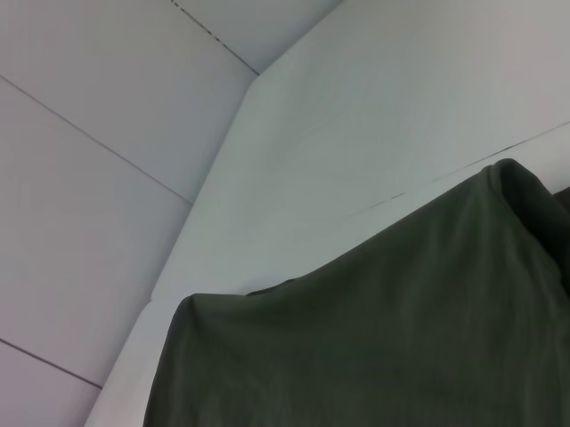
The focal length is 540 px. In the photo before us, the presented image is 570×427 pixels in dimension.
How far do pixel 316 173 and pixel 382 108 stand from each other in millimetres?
117

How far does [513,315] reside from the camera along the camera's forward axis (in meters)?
0.332

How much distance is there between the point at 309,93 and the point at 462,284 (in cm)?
58.8

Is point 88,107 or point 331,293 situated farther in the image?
point 88,107

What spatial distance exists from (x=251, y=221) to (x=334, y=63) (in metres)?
0.305

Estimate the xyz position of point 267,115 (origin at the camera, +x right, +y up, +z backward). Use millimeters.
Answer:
(-44, 194, -1037)

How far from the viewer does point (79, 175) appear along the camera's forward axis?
3.263 feet

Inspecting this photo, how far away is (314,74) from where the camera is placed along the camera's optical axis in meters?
0.940

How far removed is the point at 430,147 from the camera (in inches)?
20.28

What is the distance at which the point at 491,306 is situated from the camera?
34.9 centimetres

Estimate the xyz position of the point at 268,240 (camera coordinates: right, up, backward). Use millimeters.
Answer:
(-28, -32, -702)

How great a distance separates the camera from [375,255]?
48.9 cm

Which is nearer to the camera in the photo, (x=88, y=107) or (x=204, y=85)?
(x=88, y=107)

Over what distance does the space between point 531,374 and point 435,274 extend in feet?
0.385

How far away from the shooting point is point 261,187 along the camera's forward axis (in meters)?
0.841

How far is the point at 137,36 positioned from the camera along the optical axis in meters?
1.141

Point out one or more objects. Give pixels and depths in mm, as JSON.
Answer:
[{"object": "panelled wall", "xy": [99, 99], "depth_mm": 1056}, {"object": "shirt", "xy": [374, 338], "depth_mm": 426}]

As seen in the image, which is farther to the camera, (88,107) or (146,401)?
(88,107)
